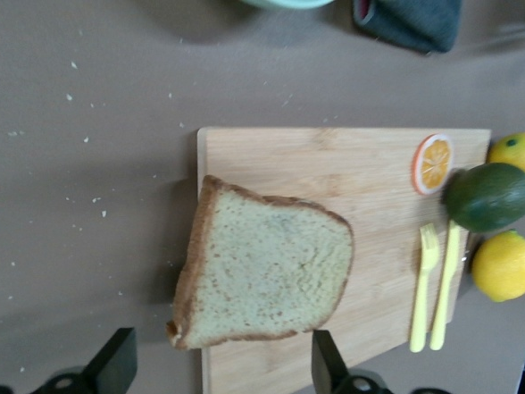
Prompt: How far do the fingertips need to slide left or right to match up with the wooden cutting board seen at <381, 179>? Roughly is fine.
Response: right by 129 millimetres

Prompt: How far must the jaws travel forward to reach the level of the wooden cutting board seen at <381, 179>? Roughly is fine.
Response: roughly 149 millimetres

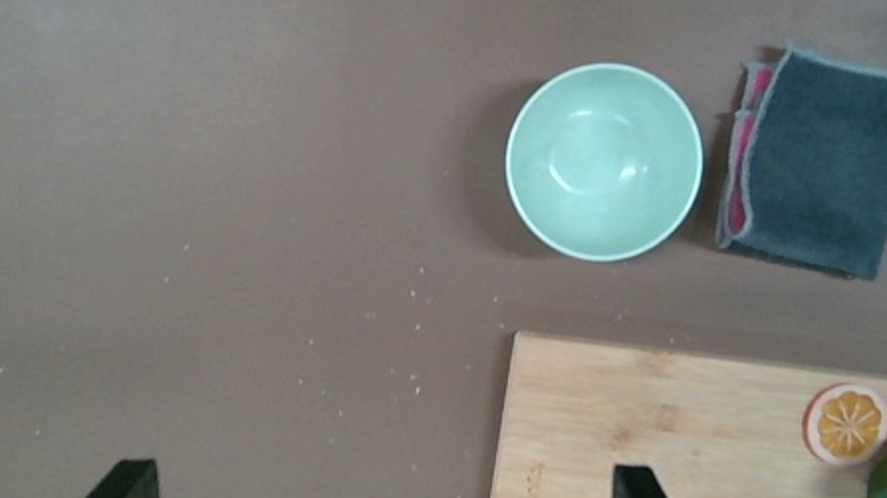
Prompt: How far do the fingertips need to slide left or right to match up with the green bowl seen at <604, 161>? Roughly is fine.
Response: right by 120 millimetres

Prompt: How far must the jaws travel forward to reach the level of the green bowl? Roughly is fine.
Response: roughly 348 millimetres

